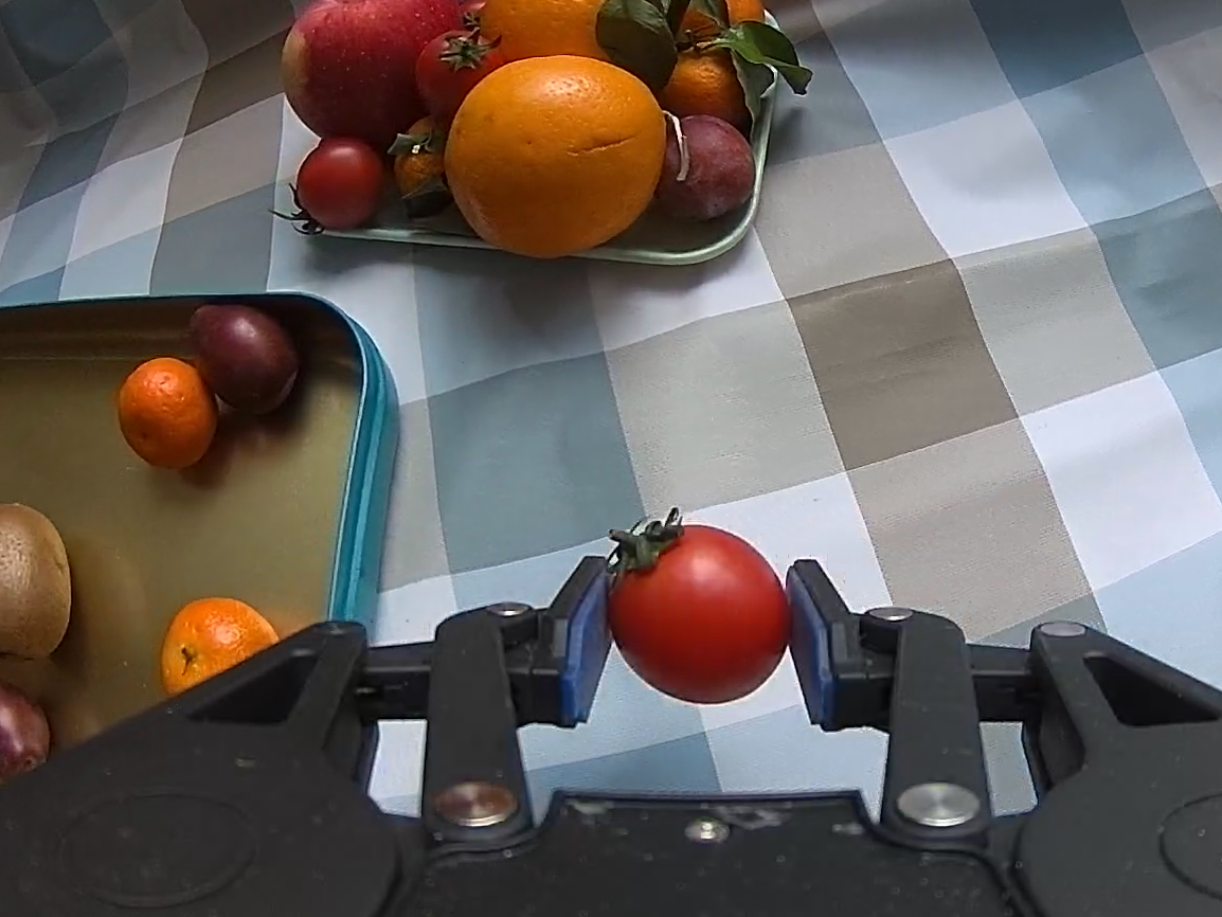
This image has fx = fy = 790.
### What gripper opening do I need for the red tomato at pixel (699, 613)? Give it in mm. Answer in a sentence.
The estimated width of the red tomato at pixel (699, 613) is 31 millimetres.

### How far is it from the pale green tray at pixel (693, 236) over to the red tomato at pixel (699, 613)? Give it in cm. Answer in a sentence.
The Euclidean distance from the pale green tray at pixel (693, 236) to the red tomato at pixel (699, 613) measures 17.3 centimetres.

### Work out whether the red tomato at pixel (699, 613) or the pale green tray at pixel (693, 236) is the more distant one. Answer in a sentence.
Checking the red tomato at pixel (699, 613) against the pale green tray at pixel (693, 236), the farther from the camera turns out to be the pale green tray.

